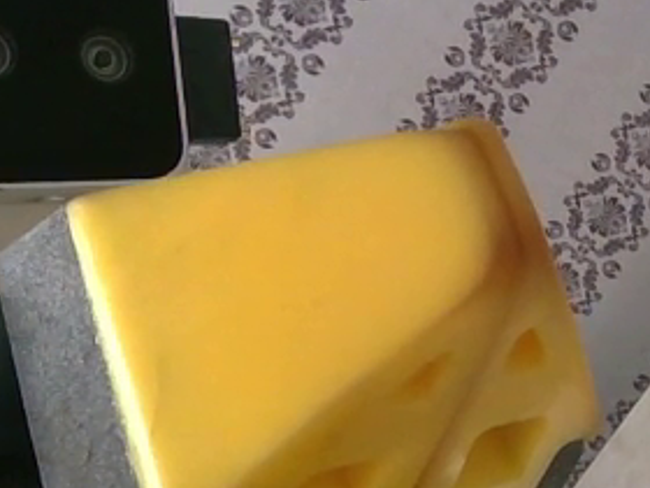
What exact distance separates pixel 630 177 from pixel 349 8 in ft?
0.777

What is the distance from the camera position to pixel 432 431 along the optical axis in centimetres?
8.0

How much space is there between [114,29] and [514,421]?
0.099 meters

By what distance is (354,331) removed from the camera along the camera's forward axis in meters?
0.072

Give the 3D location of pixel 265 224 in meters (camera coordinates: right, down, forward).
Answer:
(-0.005, -0.002, 0.078)

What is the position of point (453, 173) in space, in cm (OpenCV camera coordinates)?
(1.1, -0.6, 7.5)

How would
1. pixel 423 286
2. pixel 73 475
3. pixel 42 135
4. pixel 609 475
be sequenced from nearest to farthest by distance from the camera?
pixel 423 286
pixel 73 475
pixel 42 135
pixel 609 475

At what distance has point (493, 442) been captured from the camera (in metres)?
0.093

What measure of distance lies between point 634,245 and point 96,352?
2.103ft

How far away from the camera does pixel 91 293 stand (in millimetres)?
81

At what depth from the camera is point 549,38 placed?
0.639 metres

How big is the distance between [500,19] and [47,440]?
0.583 m

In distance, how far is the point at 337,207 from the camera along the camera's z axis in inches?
3.01

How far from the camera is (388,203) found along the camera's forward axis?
0.247 feet

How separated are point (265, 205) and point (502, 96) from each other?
0.592 m

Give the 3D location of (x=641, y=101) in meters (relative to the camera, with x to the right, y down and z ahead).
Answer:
(0.230, -0.104, 0.650)

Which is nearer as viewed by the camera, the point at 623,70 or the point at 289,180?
the point at 289,180

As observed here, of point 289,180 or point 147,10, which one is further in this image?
point 147,10

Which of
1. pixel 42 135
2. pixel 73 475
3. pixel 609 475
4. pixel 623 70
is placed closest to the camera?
pixel 73 475

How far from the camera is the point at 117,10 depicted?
157 millimetres

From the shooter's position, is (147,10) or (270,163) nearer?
(270,163)

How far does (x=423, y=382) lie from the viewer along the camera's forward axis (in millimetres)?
75
